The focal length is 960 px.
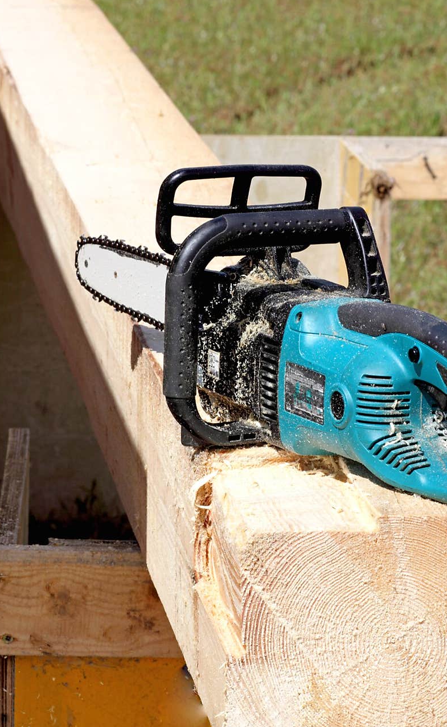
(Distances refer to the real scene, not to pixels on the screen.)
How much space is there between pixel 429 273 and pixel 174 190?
5.96 meters

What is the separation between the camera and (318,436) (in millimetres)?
1503

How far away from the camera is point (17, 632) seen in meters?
2.04

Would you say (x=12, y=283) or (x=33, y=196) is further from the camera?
(x=12, y=283)

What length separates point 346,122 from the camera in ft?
30.3

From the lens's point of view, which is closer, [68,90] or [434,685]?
[434,685]

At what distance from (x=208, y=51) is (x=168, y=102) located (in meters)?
8.54

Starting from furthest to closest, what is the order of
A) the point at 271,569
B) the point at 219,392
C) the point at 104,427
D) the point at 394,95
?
the point at 394,95
the point at 104,427
the point at 219,392
the point at 271,569

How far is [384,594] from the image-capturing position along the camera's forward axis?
1327 mm

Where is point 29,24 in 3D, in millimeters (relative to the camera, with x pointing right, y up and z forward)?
(-724, 1267, 3579)

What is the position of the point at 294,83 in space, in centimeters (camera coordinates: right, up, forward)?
(78, 308, 1057)

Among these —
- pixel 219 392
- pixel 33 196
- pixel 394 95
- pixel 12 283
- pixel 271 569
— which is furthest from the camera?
pixel 394 95

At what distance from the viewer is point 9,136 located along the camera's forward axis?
3.27 meters

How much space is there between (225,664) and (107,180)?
60.9 inches

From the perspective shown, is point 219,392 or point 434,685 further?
point 219,392

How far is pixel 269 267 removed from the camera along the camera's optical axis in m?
1.71

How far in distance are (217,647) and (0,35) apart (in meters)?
2.72

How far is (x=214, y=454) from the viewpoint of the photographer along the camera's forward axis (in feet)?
5.38

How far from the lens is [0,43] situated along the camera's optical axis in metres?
3.40

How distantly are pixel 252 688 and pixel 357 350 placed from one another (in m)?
0.51

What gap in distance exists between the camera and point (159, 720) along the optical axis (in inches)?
83.1

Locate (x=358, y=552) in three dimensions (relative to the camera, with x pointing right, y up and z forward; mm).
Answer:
(186, -261, 1326)

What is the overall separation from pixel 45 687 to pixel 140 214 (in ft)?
3.69
